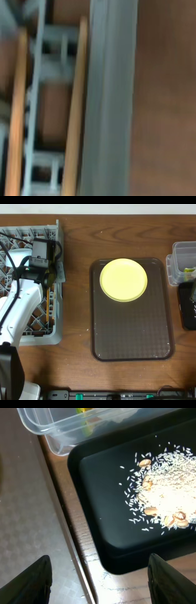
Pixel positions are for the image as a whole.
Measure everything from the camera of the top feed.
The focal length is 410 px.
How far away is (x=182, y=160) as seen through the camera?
22.4cm

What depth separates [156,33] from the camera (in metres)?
0.24

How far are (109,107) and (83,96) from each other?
0.01m

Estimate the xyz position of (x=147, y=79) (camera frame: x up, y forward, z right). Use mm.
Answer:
(10, 232, 28)

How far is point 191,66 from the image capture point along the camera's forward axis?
23.4 centimetres

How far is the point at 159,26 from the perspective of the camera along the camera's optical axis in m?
0.24

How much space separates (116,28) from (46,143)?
0.235 feet

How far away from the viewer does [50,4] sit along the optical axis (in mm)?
229

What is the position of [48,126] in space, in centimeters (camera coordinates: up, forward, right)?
(-1.6, 22.3, -2.8)

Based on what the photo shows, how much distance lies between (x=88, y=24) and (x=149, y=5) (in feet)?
0.13

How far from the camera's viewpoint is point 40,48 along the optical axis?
0.22 meters

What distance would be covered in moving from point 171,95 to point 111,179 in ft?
0.20

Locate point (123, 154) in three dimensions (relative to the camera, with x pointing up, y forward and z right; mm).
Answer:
(-29, 205, 13)

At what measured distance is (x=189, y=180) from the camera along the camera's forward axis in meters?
0.22

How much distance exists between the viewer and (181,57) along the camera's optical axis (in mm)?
235

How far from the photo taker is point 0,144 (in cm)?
21.2
